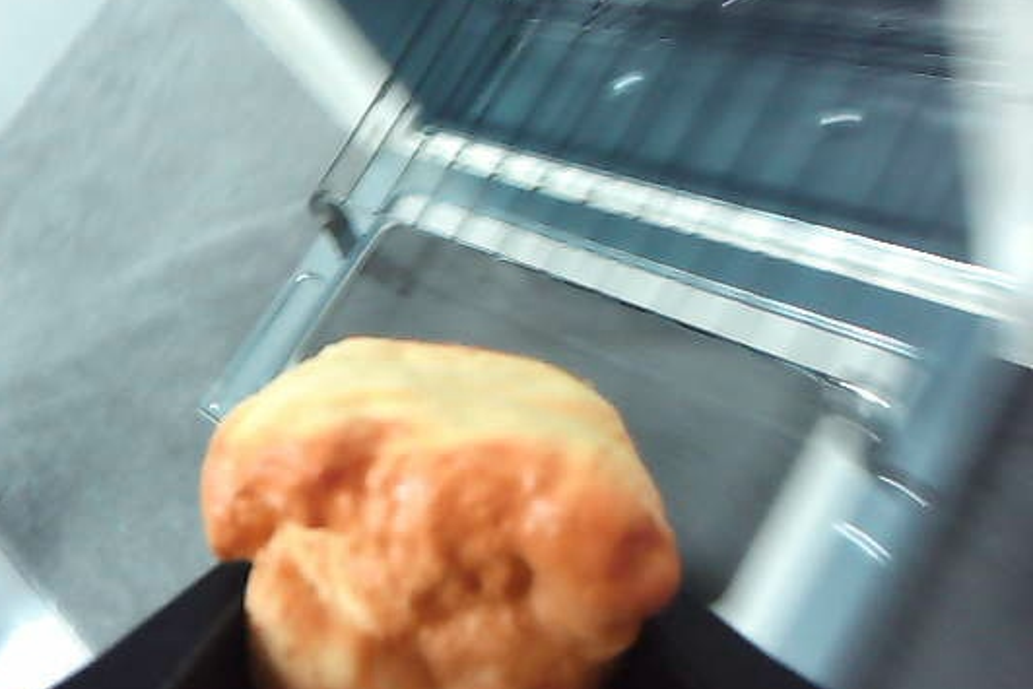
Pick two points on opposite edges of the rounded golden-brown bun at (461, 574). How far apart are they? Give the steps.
True size ≈ 4.4 cm
Edges: (249, 574), (680, 574)
Size in pixels = 680 - 249 = 431 px
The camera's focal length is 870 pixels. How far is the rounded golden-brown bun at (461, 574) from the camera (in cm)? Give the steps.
Distance = focal length * true size / size in pixels = 870 * 4.4 / 431 = 8.9 cm
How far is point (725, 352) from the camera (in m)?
0.349
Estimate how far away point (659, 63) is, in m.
0.416
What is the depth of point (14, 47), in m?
1.381
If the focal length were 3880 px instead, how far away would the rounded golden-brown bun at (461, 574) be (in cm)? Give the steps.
Distance = focal length * true size / size in pixels = 3880 * 4.4 / 431 = 39.6 cm
